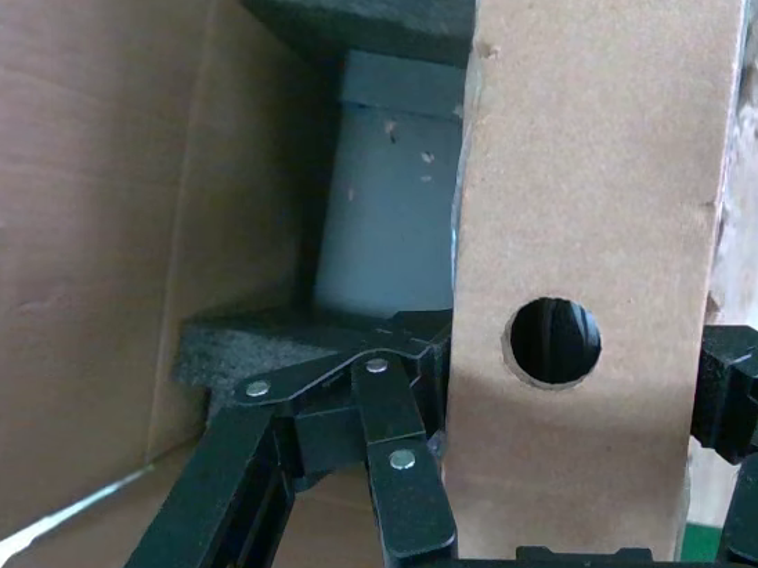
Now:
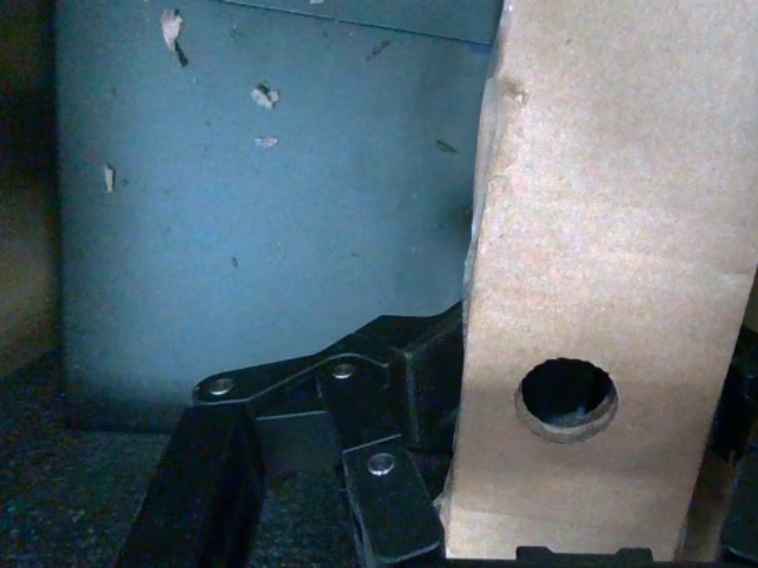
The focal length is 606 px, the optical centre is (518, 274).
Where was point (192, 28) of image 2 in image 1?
[400, 127]
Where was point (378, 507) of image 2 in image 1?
on the gripper
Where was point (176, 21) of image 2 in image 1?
[392, 123]
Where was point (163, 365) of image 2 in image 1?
[359, 293]
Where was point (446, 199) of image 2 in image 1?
hidden
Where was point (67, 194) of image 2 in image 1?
[330, 200]
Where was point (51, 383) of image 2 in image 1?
[296, 305]
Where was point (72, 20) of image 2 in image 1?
[348, 121]
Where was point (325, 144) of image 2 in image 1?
[454, 182]
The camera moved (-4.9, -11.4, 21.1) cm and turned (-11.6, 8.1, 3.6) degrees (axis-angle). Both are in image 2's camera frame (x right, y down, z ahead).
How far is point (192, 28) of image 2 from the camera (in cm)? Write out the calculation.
Same point in image 1: (400, 127)
Lens distortion: small
With the camera's turn undone = (400, 127) rotated by (11.6, -8.1, -3.6) degrees = (281, -9)
Disparity in x = 281 - 192 = 89 px
Pixels from centre = 281 - 518 = -237 px
Depth = (focal length * move right - pixels from centre * move ahead) / disparity = (606 * (-4.9) - (-237) * 21.1) / 89 = (-2969.4 - (-5000.7)) / 89 = 2031.3 / 89 = 22.8 cm
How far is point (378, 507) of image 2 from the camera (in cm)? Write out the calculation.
Same point in image 1: it moves with the camera, so can't triangulate
Depth: about 8.1 cm
